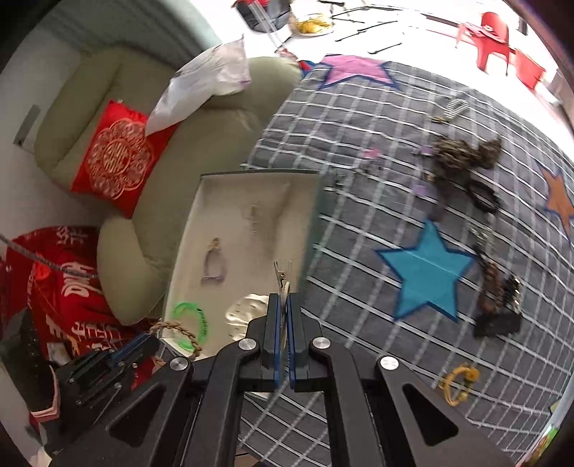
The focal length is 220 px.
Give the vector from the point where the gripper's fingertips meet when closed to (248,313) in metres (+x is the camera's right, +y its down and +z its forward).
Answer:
(-0.036, 0.037, 0.101)

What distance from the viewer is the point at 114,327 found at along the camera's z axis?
1.984 ft

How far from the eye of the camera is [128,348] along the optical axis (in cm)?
15.6

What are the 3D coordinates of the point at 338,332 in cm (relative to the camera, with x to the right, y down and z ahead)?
(6.7, 10.1, 23.8)

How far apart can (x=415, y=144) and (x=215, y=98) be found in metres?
0.58

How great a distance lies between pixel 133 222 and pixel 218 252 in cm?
54.9

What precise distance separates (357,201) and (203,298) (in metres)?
0.26

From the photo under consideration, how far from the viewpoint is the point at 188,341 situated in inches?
12.07

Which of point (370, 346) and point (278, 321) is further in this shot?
point (370, 346)

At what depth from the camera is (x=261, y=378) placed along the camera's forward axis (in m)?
0.07

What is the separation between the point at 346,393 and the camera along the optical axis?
0.05 m

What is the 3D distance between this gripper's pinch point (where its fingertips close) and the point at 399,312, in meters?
0.17

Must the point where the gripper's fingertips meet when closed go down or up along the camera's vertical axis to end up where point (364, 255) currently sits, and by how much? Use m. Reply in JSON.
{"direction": "up", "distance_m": 0.025}

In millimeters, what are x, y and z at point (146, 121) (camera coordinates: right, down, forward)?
(-506, -468, 621)

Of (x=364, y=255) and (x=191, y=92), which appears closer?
(x=364, y=255)

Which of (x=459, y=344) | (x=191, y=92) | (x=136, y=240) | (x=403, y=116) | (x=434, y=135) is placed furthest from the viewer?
(x=136, y=240)

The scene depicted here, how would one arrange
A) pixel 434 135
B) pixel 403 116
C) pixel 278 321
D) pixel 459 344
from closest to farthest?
pixel 278 321 < pixel 459 344 < pixel 434 135 < pixel 403 116

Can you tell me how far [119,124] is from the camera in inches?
22.78

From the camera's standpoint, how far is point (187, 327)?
0.32 meters

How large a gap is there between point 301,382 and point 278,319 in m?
0.04

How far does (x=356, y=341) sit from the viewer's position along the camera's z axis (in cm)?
22.8

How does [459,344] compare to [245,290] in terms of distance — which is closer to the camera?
[459,344]

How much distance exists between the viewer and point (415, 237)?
0.23 meters

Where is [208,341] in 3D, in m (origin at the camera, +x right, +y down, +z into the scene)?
(-0.108, 0.144, 0.297)

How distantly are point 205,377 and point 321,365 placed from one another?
4.3 cm

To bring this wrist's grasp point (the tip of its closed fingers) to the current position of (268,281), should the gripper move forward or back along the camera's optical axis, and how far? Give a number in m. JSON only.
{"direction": "forward", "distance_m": 0.154}

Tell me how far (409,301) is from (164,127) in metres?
0.83
